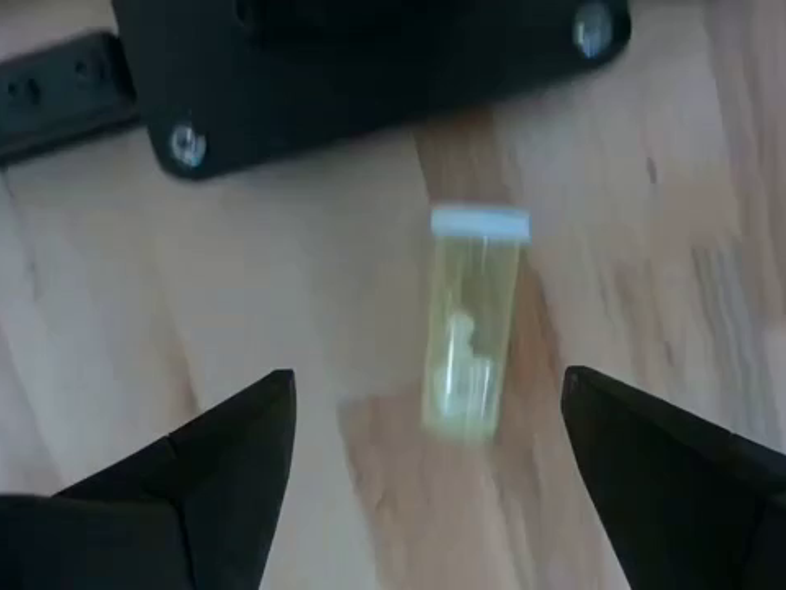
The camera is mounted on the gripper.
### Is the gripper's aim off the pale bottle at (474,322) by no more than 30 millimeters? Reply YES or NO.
YES

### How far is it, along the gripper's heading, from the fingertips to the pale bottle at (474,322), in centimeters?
5.5

